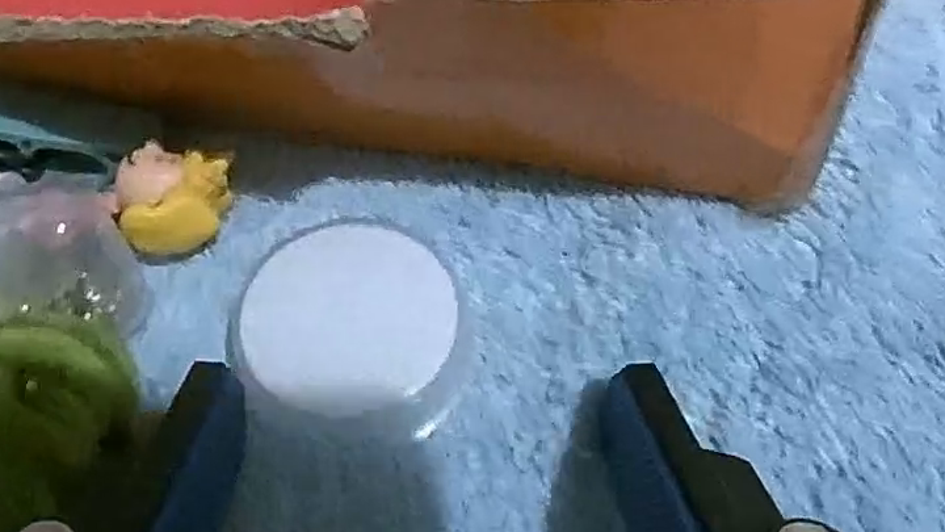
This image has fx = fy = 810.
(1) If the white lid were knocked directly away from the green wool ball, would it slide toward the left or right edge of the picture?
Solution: right
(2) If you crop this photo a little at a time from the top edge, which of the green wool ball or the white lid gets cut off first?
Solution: the white lid
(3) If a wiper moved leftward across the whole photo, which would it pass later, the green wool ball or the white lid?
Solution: the green wool ball
